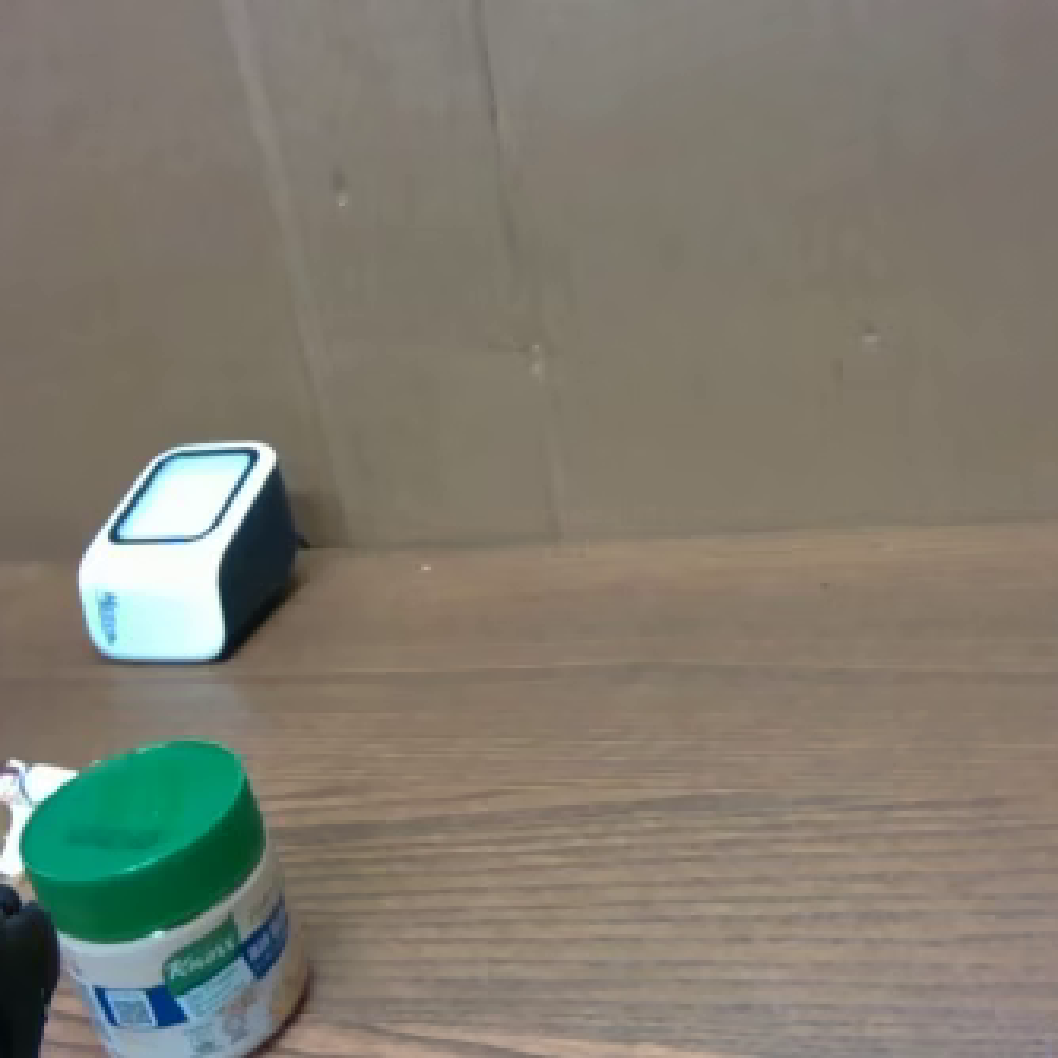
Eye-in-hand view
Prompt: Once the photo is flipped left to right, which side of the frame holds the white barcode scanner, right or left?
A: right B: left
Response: A

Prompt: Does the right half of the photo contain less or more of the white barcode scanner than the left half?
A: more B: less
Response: B

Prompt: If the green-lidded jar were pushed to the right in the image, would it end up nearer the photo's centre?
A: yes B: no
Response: A

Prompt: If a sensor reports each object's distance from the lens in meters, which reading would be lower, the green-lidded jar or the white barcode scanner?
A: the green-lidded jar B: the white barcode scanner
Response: A

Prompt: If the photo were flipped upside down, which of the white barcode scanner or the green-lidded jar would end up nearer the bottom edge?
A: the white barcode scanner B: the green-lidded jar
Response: A

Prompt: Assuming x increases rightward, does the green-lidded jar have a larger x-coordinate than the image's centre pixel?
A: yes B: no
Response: B

